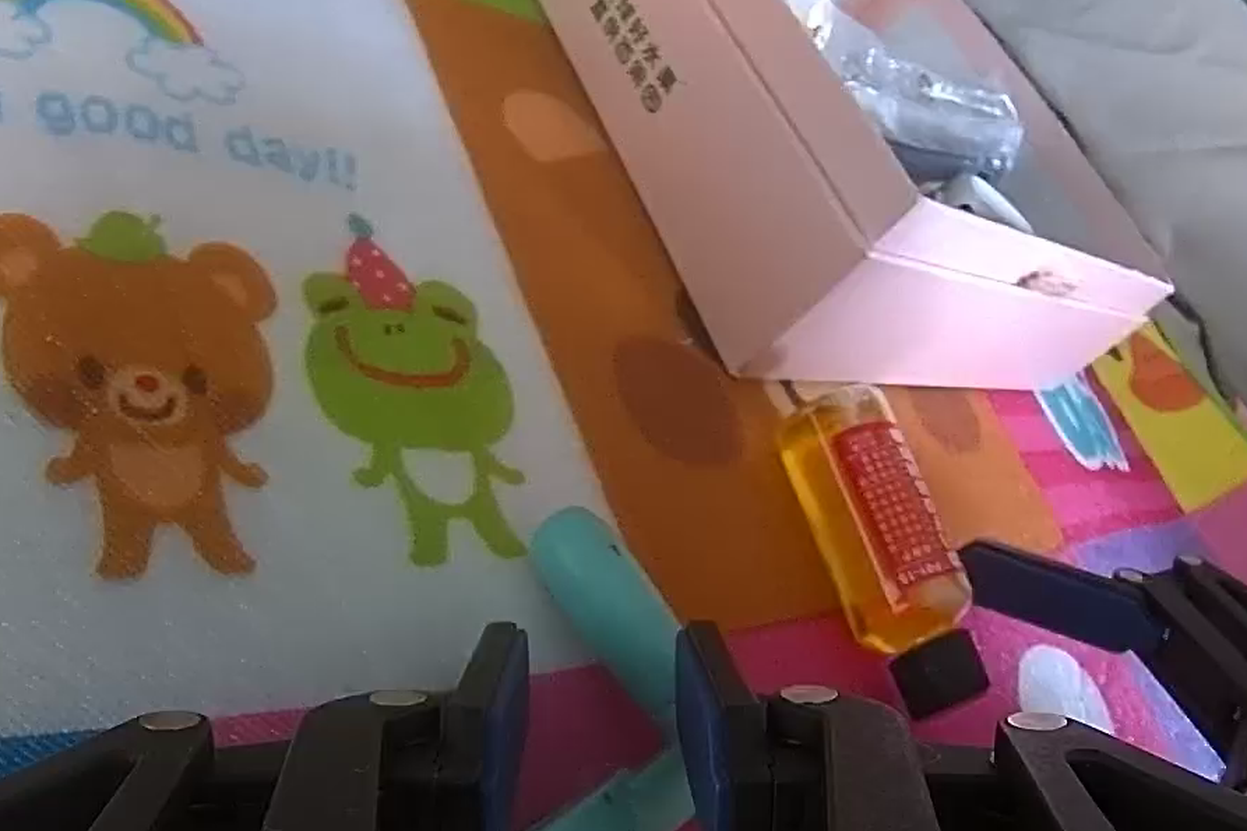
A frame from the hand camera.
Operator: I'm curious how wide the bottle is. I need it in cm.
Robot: around 2.8 centimetres
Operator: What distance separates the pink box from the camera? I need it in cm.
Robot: around 24.4 centimetres
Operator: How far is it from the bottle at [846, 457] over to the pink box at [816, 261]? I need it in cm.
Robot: around 4.7 centimetres
